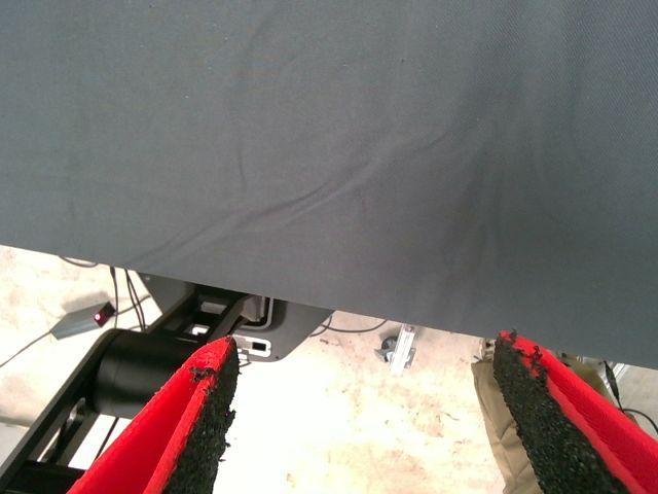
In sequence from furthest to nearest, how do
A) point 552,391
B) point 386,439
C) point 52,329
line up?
1. point 386,439
2. point 52,329
3. point 552,391

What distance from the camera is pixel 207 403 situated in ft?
0.234

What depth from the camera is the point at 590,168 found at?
0.225m

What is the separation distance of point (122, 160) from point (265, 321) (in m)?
0.712

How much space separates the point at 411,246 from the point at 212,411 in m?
0.197

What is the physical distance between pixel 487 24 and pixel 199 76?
0.512ft

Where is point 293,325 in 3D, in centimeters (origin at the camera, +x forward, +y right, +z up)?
(93.9, -9.9, -20.0)

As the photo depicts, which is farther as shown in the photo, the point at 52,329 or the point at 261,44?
the point at 52,329

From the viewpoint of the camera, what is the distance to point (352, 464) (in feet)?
4.736

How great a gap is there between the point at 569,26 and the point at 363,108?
110 mm

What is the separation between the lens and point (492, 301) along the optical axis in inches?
10.49

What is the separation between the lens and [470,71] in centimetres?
20.9

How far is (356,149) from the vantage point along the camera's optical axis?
231 millimetres

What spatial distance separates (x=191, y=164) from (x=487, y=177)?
17.9 centimetres

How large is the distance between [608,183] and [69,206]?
0.340 metres

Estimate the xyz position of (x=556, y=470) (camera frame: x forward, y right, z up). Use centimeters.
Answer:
(6.9, 3.9, -4.1)

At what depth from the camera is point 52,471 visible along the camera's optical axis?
0.423 metres

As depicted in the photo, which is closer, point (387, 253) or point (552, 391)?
point (552, 391)

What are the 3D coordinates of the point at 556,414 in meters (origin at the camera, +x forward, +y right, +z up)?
(0.069, 0.039, -0.030)

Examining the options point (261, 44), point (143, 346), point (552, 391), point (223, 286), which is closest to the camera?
point (552, 391)

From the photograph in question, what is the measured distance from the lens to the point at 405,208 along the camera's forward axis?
0.801ft

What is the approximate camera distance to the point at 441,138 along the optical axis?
0.225 m

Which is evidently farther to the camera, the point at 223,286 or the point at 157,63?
the point at 223,286
